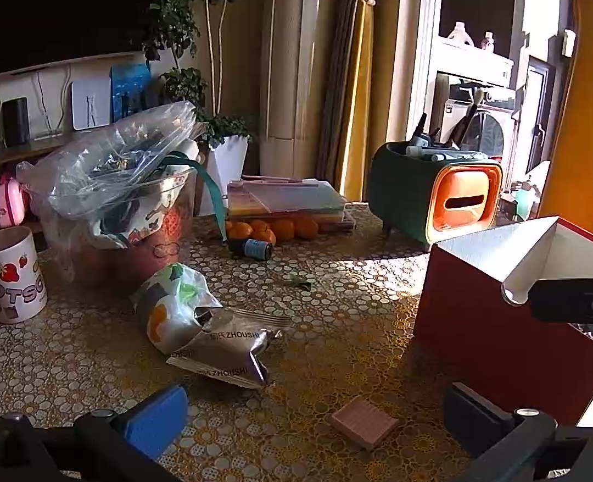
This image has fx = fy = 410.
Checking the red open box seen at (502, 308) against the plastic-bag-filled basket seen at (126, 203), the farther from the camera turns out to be the plastic-bag-filled basket.
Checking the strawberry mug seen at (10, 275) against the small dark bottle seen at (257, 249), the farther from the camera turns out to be the small dark bottle.
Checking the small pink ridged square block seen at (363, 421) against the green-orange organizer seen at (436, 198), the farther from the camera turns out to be the green-orange organizer.
